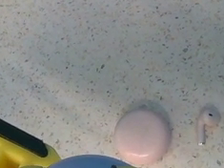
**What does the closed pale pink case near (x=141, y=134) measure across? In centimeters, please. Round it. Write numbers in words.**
Five centimetres

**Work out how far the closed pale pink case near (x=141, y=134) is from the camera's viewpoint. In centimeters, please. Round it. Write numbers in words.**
Thirty-two centimetres

